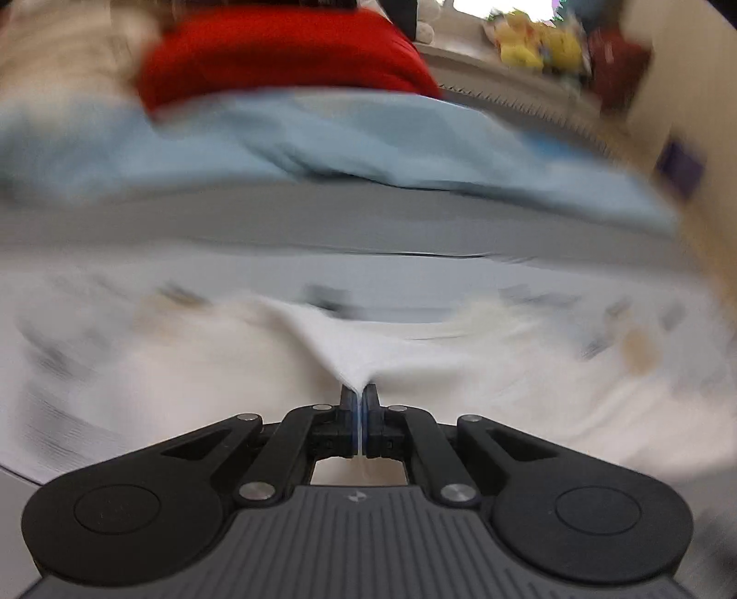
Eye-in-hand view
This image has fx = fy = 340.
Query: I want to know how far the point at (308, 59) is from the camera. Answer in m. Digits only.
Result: 0.439
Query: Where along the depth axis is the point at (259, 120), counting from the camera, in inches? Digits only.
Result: 19.1
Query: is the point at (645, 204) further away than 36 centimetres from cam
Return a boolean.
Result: true
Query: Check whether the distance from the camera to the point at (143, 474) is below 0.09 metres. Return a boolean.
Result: true
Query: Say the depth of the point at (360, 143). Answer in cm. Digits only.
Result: 50.8
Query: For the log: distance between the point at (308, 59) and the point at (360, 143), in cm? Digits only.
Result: 17.3
